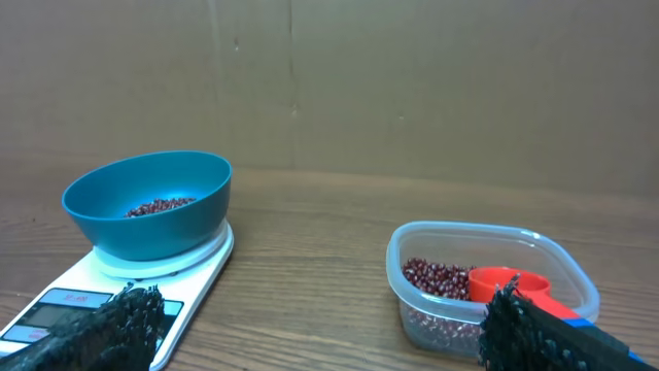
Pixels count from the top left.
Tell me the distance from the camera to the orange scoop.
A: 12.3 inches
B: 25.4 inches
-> A
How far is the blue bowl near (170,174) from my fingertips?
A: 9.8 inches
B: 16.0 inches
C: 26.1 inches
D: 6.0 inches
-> B
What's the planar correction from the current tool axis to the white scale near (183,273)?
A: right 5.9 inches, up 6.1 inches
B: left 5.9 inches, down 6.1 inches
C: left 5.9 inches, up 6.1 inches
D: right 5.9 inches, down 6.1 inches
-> B
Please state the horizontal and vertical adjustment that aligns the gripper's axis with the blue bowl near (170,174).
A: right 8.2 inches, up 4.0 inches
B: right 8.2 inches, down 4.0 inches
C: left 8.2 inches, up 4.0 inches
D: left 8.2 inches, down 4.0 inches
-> D
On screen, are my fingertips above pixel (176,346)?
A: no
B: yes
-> B
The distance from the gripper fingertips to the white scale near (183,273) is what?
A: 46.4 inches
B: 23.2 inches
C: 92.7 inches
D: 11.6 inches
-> D
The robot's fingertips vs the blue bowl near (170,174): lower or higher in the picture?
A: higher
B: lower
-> B
